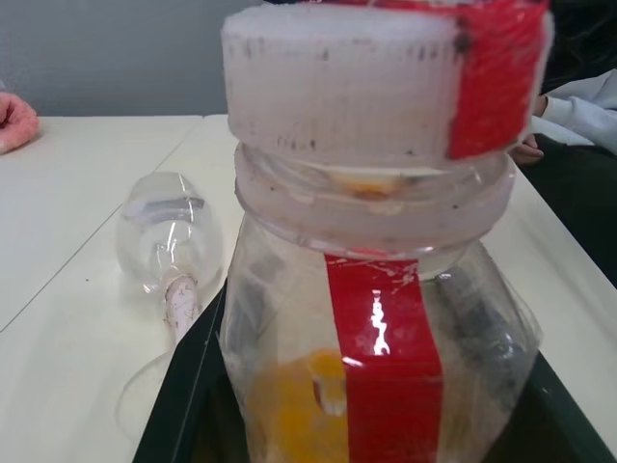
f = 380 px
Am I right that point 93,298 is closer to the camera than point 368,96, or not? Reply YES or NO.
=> NO.
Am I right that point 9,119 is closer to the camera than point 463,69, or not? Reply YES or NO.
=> NO.
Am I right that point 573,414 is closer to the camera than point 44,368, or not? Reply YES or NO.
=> YES.
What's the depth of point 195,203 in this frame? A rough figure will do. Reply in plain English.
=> The scene depth at point 195,203 is 0.24 m.
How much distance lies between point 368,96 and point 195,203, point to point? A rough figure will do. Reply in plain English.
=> The vector from point 368,96 to point 195,203 has a length of 0.19 m.
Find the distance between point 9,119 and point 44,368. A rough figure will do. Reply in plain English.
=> The 3D distance between point 9,119 and point 44,368 comes to 0.44 m.
